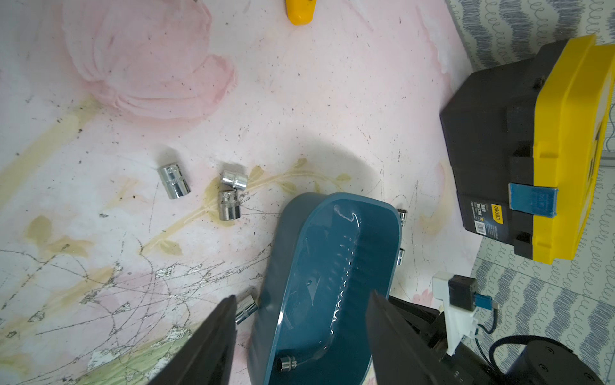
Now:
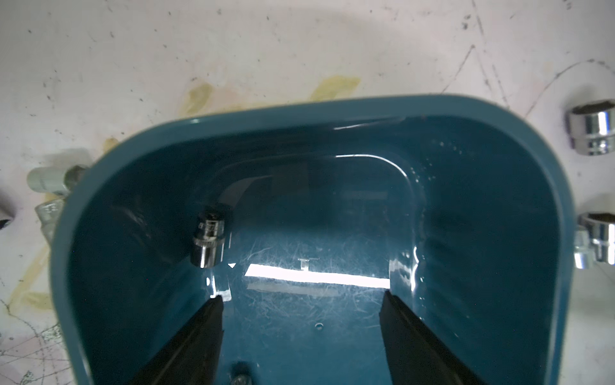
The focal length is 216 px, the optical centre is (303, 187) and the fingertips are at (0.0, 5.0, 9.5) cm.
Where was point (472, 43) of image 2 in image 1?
[381, 178]
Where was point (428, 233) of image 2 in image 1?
[358, 243]
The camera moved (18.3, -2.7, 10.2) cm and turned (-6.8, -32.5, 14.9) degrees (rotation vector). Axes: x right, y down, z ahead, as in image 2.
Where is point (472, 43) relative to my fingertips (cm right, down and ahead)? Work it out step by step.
Match in image 1: (381, 178)
Lens distortion: small
Corrected for the turn = (381, 178) rotated by (6.8, 32.5, -14.9) degrees = (572, 86)
Parallax in x = 572 - 472 = 100 px
Pixels from centre = 572 - 303 = 269 px
Depth = (focal length × move right - pixels from centre × move ahead) / parallax = (216 × 18.3 - 269 × 10.2) / 100 = (3952.8 - 2743.8) / 100 = 1209 / 100 = 12.1 cm
Right of the camera ≈ 9.5 cm
Down from the camera ≈ -7.5 cm
Offset = (right, down, depth) - fingertips = (9.5, -7.5, 12.1) - (0.0, 5.0, 9.5) = (9.5, -12.5, 2.6) cm
Would the fingertips close on that exact spot? no
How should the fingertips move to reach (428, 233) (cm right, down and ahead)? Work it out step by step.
Match in image 1: (358, 243)
Lens distortion: small
Corrected for the turn = (358, 243) rotated by (6.8, 32.5, -14.9) degrees = (545, 191)
Parallax in x = 545 - 428 = 117 px
Pixels from centre = 545 - 303 = 242 px
Depth = (focal length × move right - pixels from centre × move ahead) / parallax = (216 × 18.3 - 242 × 10.2) / 117 = (3952.8 - 2468.4) / 117 = 1484.4 / 117 = 12.7 cm
Right of the camera ≈ 7.4 cm
Down from the camera ≈ 2.5 cm
Offset = (right, down, depth) - fingertips = (7.4, 2.5, 12.7) - (0.0, 5.0, 9.5) = (7.4, -2.5, 3.2) cm
Would the fingertips close on that exact spot? no
